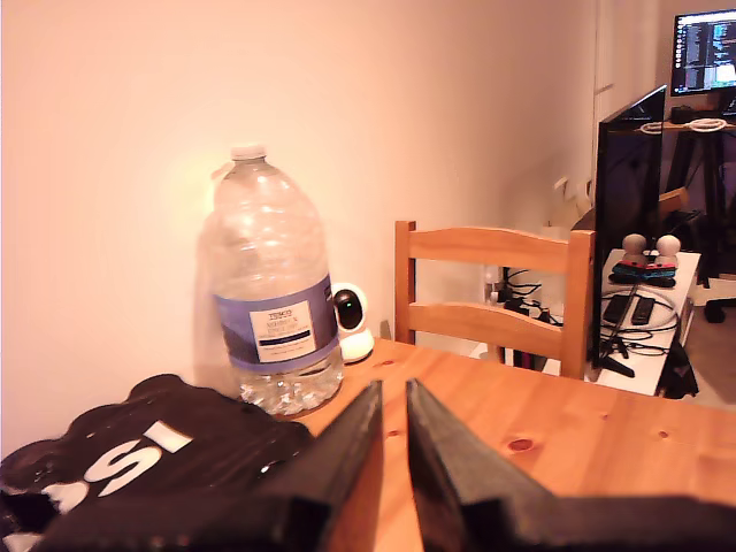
Question: does the shrink-wrapped black multipack seen at [138, 449] sit further than 0.33 metres away from the lens
(Y/N)
Answer: Y

Question: Out of point [168, 128] and point [515, 200], which one is the farther away?
Answer: Point [515, 200]

Question: Give the 3D distance separating the shrink-wrapped black multipack seen at [138, 449] and point [718, 367]. Give it in metres. A rough figure will do.
Answer: 2.1 metres

Question: From this vantage point, how far off is point [546, 113], in metres? A rough figure will do.
Answer: 1.7 metres

Question: For the log: distance between point [427, 40] and point [515, 200], in metres? A rough figure will do.
Answer: 0.7 metres

